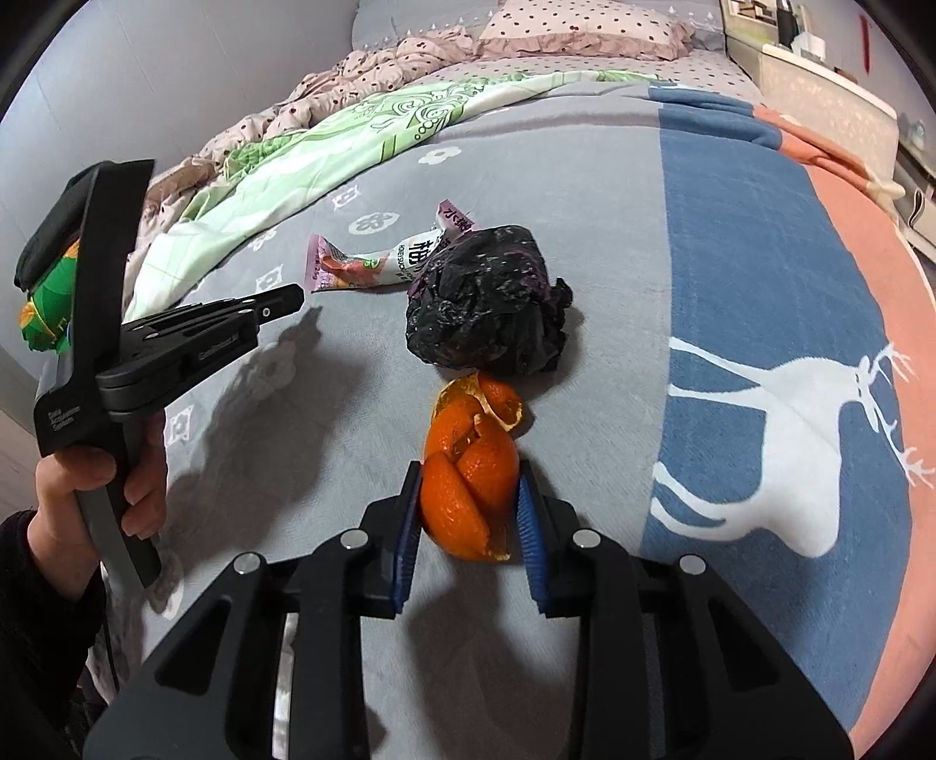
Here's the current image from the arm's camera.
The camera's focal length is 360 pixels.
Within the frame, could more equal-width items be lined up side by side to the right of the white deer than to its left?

No.

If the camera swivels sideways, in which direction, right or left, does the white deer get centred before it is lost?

Right.

